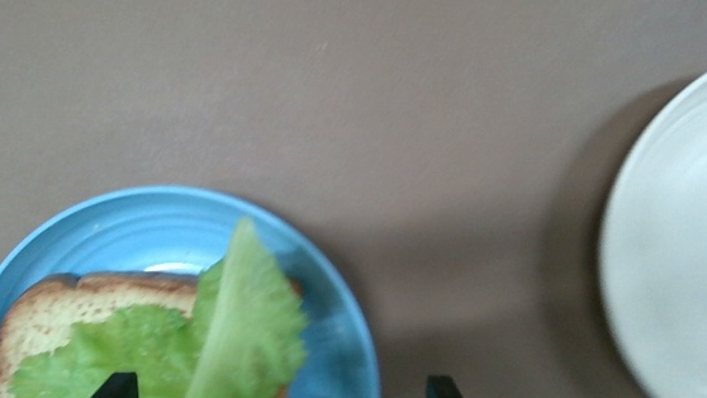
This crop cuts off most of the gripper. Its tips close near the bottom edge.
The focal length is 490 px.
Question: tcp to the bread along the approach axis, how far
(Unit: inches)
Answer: About 2.7 inches

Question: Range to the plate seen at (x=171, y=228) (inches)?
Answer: About 9.5 inches

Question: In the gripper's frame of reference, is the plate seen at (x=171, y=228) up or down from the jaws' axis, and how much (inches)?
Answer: Up 1.6 inches

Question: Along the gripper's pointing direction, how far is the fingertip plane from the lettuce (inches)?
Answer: About 1.2 inches

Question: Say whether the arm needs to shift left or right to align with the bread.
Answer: Left

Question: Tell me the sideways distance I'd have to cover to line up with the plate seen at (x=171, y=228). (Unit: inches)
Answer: Left 2.4 inches

